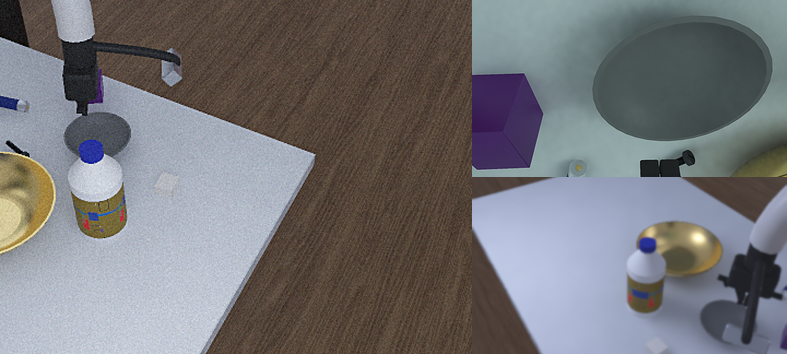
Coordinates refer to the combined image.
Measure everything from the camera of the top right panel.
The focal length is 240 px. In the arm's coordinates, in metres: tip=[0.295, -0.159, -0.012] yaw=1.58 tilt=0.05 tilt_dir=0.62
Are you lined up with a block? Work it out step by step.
Block: at (495, 122)
Going straight down, the gripper lands at: (650, 91)
Gap right in the image: about -0.088 m
Gap up in the image: about 0.020 m, after correcting for the viewing angle (in raw pixels, the point is below the landing spot)
Image right, in the arm's axes = (cos(yaw), sin(yaw)) = (cos(1.58), sin(1.58)) = (-0.009, 1.000)
Image up, in the arm's axes = (-sin(yaw), cos(yaw)) = (-1.000, -0.009)
Move = gap right * image right + gap up * image up = -0.088 * (-0.009, 1.000) + 0.020 * (-1.000, -0.009) = (-0.019, -0.088) m
Target = tip + move = (0.295, -0.159) + (-0.019, -0.088) = (0.276, -0.247) m
Length of the move = sqrt((-0.019)^2 + (-0.088)^2) = 0.090 m
Lined up (within 0.02 m)? 0.090 >= 0.02, so no
